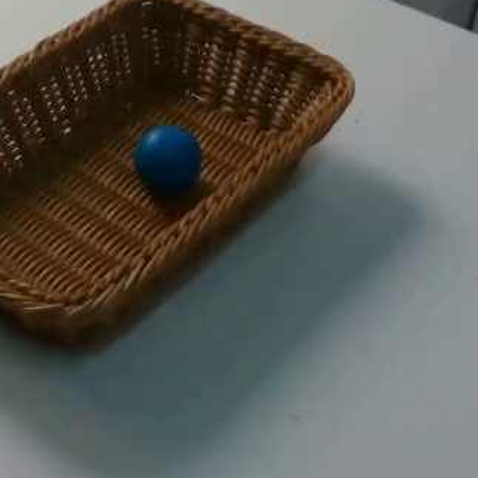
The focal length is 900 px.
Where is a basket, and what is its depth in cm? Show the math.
Pixel: (99, 154)
Endpoints: (29, 50), (204, 253)
Apparent size = √((204 - 29)² + (253 - 50)²) = 268 px
Actual size ≈ 18.2 cm
Depth = focal length · actual size / apparent size = 900 · 18.2 / 268 = 61.1 cm
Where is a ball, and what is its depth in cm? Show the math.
Pixel: (167, 160)
Endpoints: (167, 125), (167, 204)
Apparent size = 204 - 125 = 79 px
Actual size ≈ 5.1 cm
Depth = focal length · actual size / apparent size = 900 · 5.1 / 79 = 58.1 cm
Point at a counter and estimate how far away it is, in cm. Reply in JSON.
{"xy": [379, 406], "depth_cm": 50.3}
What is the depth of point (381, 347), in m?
0.53
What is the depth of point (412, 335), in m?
0.54
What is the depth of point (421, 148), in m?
0.66
